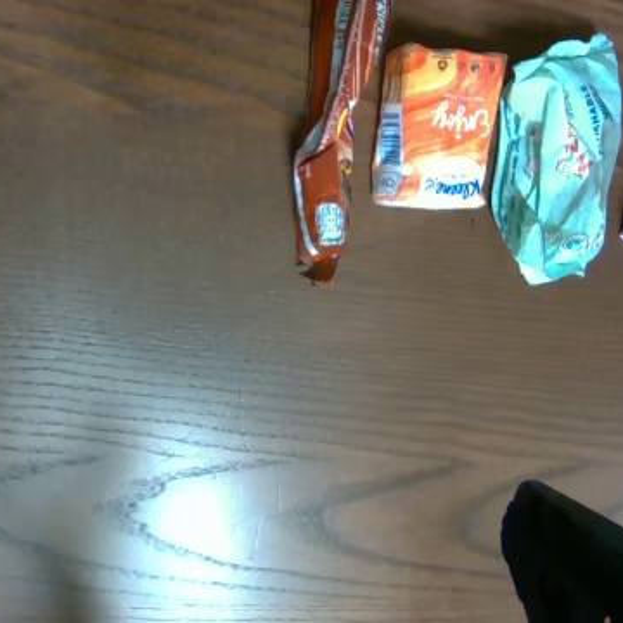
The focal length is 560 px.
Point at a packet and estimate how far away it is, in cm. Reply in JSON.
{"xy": [563, 96], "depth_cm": 25.5}
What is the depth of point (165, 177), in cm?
28.1
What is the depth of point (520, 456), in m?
0.346
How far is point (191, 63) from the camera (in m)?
0.270
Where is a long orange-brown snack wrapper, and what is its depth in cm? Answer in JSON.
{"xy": [346, 32], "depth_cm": 24.7}
